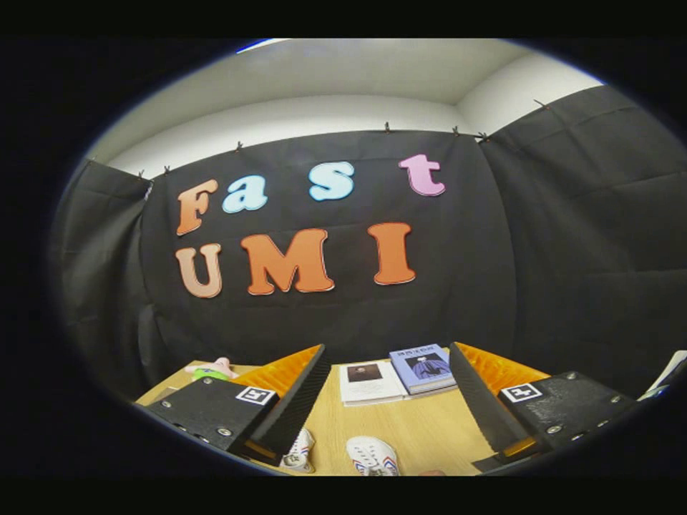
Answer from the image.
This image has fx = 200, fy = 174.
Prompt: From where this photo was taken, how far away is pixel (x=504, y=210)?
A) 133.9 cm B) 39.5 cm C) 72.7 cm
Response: C

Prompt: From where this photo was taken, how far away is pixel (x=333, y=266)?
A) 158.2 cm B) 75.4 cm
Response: B

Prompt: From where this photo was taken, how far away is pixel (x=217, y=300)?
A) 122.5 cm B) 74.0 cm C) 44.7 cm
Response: B

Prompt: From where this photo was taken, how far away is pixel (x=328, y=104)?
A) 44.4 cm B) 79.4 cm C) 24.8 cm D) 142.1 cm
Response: D

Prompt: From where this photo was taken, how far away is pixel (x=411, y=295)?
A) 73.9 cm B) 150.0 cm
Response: A

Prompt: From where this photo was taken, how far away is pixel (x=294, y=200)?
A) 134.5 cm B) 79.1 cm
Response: B

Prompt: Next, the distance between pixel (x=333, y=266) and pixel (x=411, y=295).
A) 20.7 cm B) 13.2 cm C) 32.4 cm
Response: C

